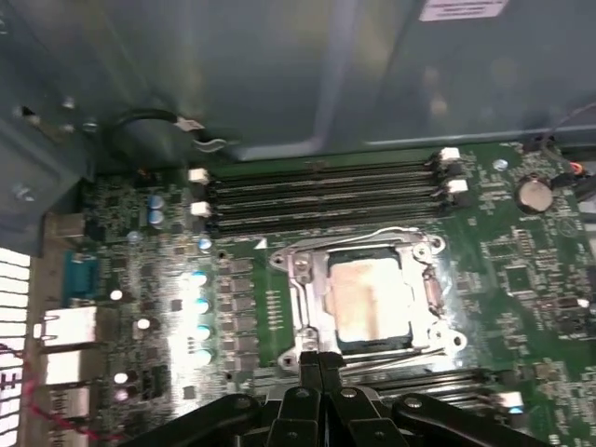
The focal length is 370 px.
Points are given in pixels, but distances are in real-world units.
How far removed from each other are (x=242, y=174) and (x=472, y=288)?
15.1cm

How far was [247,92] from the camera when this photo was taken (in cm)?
17.1

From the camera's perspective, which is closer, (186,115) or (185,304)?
(186,115)

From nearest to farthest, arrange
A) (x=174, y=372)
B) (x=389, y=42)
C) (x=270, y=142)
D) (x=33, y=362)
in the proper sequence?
(x=389, y=42), (x=33, y=362), (x=174, y=372), (x=270, y=142)

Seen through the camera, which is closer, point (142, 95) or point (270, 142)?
point (142, 95)

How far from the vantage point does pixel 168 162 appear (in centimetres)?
22.0

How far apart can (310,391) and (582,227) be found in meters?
0.211

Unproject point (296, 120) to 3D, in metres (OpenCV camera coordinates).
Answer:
(0.000, -0.057, 0.198)

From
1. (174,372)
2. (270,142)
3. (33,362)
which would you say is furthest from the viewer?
(270,142)

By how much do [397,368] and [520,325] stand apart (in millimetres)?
77

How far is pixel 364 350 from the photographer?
19.9cm

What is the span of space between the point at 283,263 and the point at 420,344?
0.283 ft

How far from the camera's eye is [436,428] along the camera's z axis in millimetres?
99

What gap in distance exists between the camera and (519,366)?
0.202 metres

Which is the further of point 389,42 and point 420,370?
point 420,370

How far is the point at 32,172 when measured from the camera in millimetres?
146

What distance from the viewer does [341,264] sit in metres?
0.207

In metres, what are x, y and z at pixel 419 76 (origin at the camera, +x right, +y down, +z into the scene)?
(0.057, -0.069, 0.169)

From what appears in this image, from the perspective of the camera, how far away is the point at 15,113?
5.19 inches

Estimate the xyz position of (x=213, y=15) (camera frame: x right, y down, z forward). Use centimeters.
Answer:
(-2.8, -7.3, 12.7)

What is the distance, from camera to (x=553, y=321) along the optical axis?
210 mm

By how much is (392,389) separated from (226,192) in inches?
5.63

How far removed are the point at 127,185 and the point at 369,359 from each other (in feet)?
0.567
